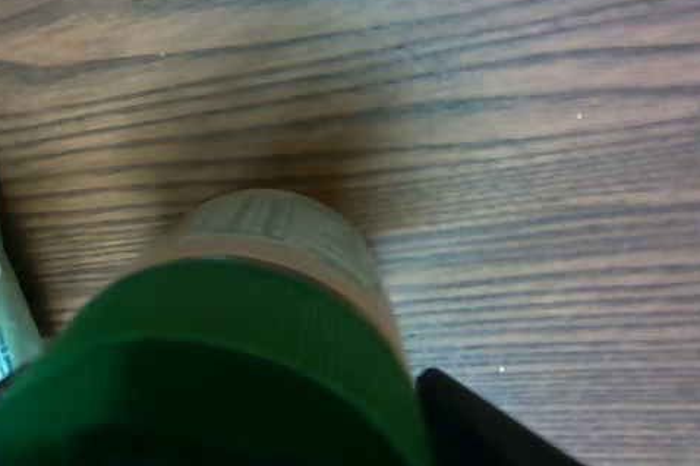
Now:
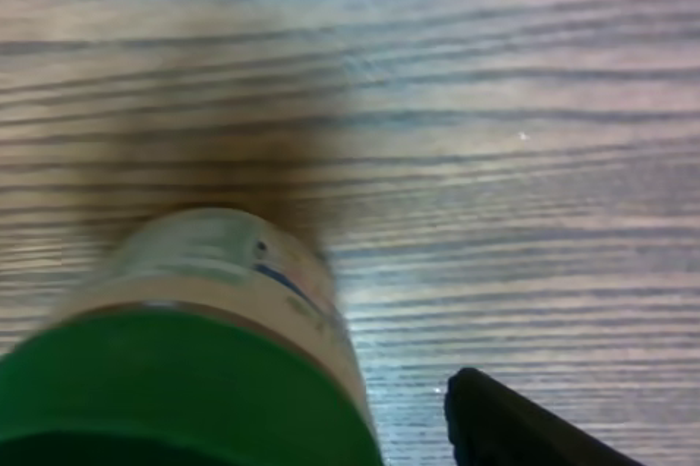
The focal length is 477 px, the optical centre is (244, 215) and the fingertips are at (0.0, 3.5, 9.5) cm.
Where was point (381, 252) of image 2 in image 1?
[438, 235]
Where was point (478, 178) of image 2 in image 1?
[533, 158]
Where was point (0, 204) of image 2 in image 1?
[87, 204]
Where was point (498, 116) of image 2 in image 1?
[551, 97]
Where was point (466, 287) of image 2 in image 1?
[525, 267]
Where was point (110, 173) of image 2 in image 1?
[181, 171]
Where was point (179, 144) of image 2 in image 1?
[243, 141]
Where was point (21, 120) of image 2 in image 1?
[103, 129]
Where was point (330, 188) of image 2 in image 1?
[386, 175]
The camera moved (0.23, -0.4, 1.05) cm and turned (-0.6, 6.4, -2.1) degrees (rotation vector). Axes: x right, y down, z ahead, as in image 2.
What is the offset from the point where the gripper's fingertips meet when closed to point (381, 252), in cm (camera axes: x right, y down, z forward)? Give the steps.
In image 1: (438, 235)
Lens distortion: small
Corrected for the turn = (438, 235) rotated by (0.6, -6.4, 2.1) degrees = (378, 235)
Shift in y = 235 - 252 = -17 px
Pixels from centre = 235 - 215 = 20 px
Depth = (focal length × move down - pixels from centre × move ahead) / shift = (477 × (-0.4) - 20 × 1.05) / (-17) = (-190.8 - 21) / (-17) = -211.8 / (-17) = 12.5 cm
Right of the camera = (x - centre x) × depth / focal length = (381 - 244) × 12.5 / 477 = 3.6 cm
Down from the camera = (y - centre y) × depth / focal length = (252 - 215) × 12.5 / 477 = 1.0 cm
Offset = (right, down, depth) - fingertips = (3.6, 1.0, 12.5) - (0.0, 3.5, 9.5) = (3.6, -2.5, 3.0) cm
If I closed now, would that point be between the fingertips? no
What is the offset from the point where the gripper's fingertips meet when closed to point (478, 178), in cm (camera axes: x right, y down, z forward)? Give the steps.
In image 1: (533, 158)
Lens distortion: small, but the point shifts too little to triangulate reliably
Depth ≈ 11.9 cm
Right of the camera = (x - centre x) × depth / focal length = (478 - 244) × 11.9 / 477 = 5.8 cm
Down from the camera = (y - centre y) × depth / focal length = (178 - 215) × 11.9 / 477 = -0.9 cm
Offset = (right, down, depth) - fingertips = (5.8, -0.9, 11.9) - (0.0, 3.5, 9.5) = (5.8, -4.4, 2.4) cm
If I closed now, would that point be between the fingertips? no
